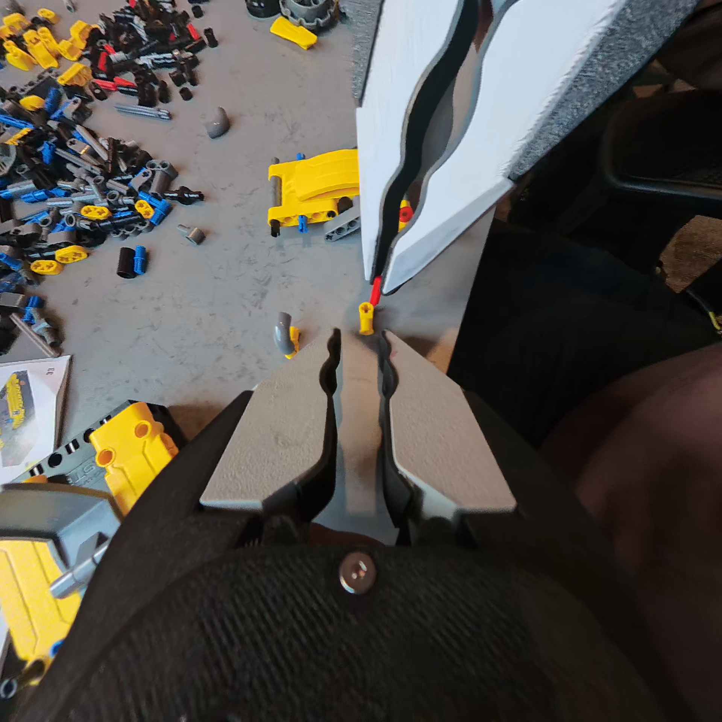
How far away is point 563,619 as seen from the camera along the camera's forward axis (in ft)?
0.15

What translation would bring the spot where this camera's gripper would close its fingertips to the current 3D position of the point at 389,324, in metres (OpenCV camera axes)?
(0.016, -0.005, 0.011)

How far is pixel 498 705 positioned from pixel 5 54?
44.8 cm

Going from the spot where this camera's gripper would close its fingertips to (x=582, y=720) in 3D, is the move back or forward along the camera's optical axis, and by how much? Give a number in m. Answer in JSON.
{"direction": "back", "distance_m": 0.115}

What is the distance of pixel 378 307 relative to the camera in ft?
0.54

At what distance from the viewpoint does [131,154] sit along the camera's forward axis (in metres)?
0.20

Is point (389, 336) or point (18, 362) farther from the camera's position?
point (18, 362)

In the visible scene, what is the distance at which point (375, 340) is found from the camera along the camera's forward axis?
0.16 metres

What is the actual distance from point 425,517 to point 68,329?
21.4 centimetres

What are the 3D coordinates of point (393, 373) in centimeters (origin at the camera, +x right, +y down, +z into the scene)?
(1.1, 0.4, 10.2)

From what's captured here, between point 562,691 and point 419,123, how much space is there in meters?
0.14

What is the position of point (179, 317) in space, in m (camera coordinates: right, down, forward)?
(-0.102, -0.024, 0.170)

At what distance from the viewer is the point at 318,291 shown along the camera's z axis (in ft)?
0.56

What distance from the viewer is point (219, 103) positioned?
0.21m

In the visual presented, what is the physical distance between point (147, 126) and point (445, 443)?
0.28 meters

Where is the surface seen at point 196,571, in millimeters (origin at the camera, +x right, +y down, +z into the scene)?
(-27, 35, 50)

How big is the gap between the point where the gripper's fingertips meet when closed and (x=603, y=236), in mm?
755

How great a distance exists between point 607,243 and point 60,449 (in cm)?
89.3

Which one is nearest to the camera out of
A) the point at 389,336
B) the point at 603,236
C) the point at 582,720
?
the point at 582,720

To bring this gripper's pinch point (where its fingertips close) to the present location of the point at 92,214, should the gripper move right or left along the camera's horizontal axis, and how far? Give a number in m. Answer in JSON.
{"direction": "left", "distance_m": 0.160}

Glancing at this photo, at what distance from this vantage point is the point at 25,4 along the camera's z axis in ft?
0.83

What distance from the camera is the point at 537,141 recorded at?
0.09 meters

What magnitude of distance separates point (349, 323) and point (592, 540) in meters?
0.13

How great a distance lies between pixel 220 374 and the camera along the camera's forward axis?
0.525 ft

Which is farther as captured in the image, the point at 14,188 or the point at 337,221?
the point at 14,188

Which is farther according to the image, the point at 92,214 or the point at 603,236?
the point at 603,236

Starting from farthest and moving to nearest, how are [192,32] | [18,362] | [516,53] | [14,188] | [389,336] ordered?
[192,32], [14,188], [18,362], [389,336], [516,53]
